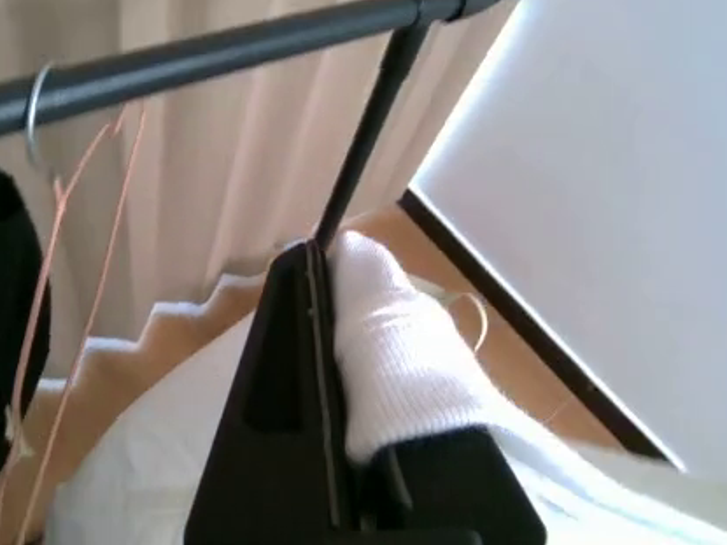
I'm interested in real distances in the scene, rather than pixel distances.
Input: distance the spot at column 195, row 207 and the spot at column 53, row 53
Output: 51.1cm
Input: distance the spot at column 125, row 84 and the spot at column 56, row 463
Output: 118.7cm
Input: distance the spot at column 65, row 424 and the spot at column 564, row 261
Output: 127.4cm
